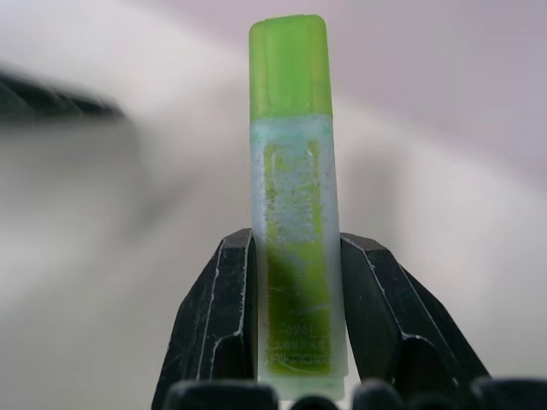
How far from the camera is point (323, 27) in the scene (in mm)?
101

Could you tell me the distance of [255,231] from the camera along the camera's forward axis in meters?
0.093

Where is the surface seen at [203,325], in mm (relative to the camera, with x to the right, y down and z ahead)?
(-12, 22, 61)

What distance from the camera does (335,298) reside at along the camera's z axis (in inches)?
3.42

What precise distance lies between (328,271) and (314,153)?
1.26 inches

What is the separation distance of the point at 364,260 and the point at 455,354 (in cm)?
2.6

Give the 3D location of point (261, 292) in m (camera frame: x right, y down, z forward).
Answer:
(-0.002, 0.023, 0.088)

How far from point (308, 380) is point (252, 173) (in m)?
0.056

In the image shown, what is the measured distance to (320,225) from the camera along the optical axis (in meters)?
0.090

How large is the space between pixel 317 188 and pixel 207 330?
48mm

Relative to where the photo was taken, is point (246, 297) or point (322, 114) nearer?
point (246, 297)

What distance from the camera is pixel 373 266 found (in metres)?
0.074

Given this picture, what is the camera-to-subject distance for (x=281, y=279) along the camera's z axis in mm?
87

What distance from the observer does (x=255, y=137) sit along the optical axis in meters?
0.097

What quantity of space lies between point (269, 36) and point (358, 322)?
0.271 feet

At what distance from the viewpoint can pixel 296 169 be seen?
92 mm

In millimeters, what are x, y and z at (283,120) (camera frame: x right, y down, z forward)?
(4, -24, 95)

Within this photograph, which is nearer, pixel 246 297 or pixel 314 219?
pixel 246 297

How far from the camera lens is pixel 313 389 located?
0.273 ft

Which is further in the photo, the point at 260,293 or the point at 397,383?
the point at 260,293
